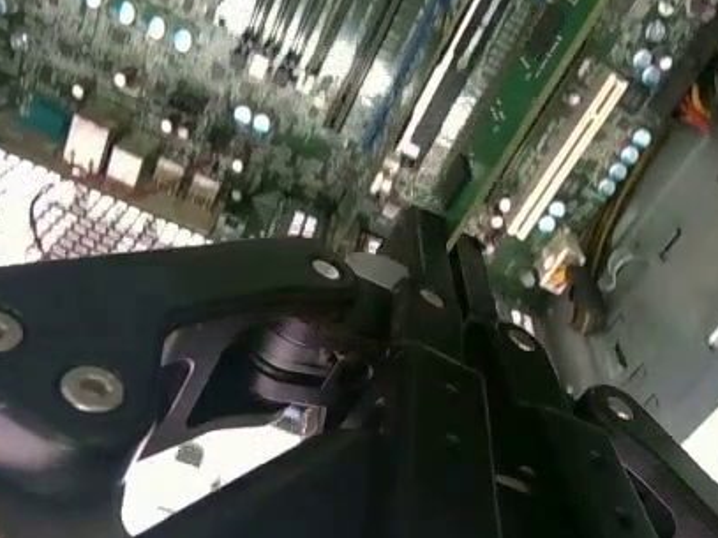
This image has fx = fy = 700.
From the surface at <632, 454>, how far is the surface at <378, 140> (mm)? That's roughly 243 mm.
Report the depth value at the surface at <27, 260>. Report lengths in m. Estimated at 0.265 m.
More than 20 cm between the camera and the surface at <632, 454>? No.
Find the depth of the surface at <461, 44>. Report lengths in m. Depth: 0.241 m.
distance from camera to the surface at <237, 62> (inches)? Approximately 12.7 in.
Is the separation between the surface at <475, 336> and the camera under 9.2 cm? No.
